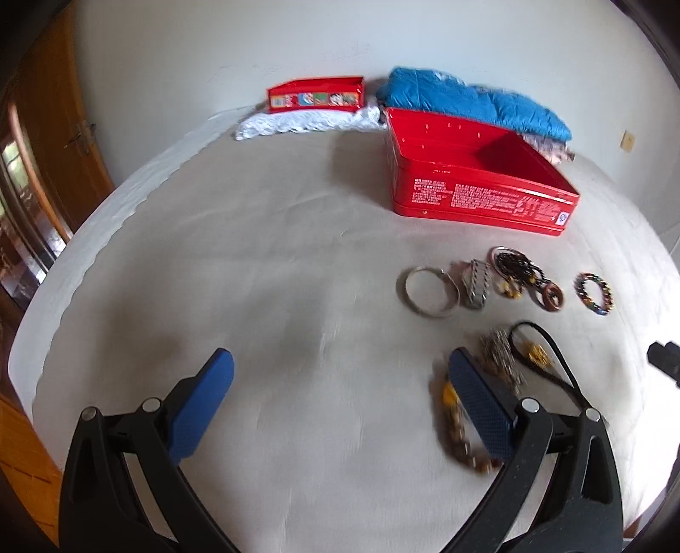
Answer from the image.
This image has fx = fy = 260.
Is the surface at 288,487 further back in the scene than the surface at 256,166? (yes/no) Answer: No.
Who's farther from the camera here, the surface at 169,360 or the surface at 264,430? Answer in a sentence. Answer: Comparing the surface at 169,360 with the surface at 264,430, the object at greater depth is the surface at 169,360.
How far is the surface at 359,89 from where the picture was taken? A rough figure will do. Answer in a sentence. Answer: From the look of it, the surface at 359,89 is 467 mm from the camera.
